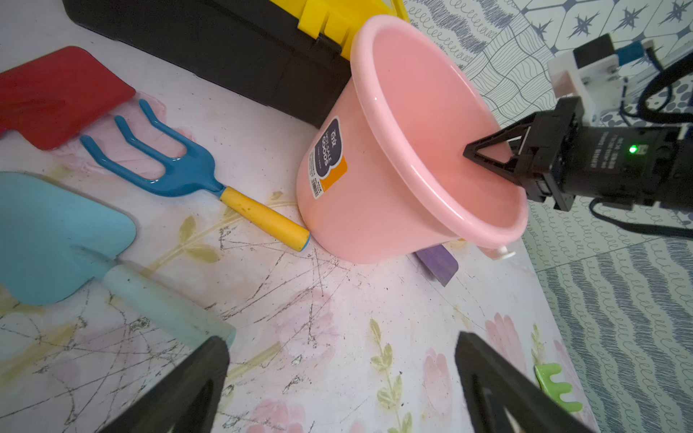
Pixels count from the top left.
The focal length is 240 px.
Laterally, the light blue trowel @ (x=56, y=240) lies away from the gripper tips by 213mm to the left.
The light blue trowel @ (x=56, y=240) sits 181mm from the camera.
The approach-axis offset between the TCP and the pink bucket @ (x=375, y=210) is 119mm.
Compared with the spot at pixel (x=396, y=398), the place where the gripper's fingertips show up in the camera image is higher.
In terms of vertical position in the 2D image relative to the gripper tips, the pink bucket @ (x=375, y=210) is further up.
